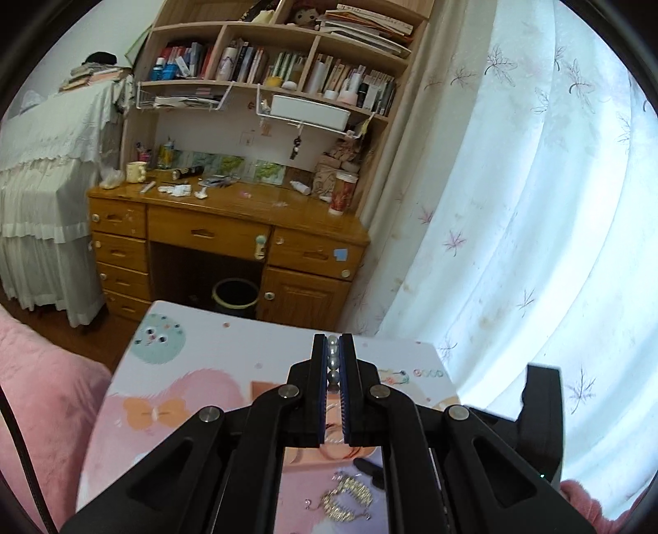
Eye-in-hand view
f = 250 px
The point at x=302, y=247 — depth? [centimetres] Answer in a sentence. Relative to the camera, the point at x=302, y=247 sits at a depth of 88.4 centimetres.
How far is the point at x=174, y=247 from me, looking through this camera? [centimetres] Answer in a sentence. From the lens, the point at x=174, y=247 is about 105.0 centimetres away.
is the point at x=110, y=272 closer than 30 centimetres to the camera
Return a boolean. False
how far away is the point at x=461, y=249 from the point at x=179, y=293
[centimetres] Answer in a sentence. The distance separating the point at x=179, y=293 and the point at x=461, y=249 is roughly 131.5 centimetres.
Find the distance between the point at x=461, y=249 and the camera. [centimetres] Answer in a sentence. Seen from the camera, the point at x=461, y=249 lies at a depth of 54.0 centimetres.
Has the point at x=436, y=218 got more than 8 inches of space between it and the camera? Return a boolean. True
